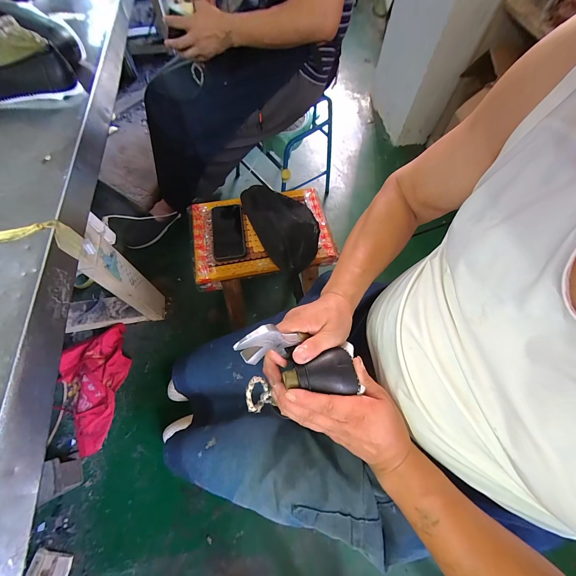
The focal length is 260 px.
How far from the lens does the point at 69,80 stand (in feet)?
1.637

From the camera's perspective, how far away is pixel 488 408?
0.224 meters

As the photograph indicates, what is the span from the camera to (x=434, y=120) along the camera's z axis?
4.673 ft

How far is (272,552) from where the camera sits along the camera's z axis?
758 millimetres

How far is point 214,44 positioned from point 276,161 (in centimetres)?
54.8

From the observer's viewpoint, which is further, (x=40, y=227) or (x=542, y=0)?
(x=542, y=0)

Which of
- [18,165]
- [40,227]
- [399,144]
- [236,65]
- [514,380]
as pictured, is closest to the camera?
[514,380]

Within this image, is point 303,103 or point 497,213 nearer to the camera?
point 497,213

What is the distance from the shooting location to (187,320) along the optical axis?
1.096 metres

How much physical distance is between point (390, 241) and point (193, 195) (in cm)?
90.7

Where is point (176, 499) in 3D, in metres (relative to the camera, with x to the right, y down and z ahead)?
(-0.340, 0.643, 0.793)

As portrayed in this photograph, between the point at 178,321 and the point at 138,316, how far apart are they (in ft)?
0.506

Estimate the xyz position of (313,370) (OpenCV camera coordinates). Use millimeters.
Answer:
(29, 92, 290)

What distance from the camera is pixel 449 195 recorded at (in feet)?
1.016

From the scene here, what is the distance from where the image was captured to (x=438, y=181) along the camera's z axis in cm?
31.5

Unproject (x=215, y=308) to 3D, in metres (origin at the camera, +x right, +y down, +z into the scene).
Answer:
(-0.324, 0.093, 1.167)

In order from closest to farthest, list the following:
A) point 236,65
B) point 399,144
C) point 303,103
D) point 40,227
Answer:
1. point 40,227
2. point 236,65
3. point 303,103
4. point 399,144

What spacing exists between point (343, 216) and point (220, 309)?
2.483 feet

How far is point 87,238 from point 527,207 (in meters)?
0.768

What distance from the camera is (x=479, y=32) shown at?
1125 millimetres

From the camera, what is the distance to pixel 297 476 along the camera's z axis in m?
0.377

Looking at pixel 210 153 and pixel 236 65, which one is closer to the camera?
pixel 236 65

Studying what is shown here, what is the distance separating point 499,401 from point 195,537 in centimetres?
95.5
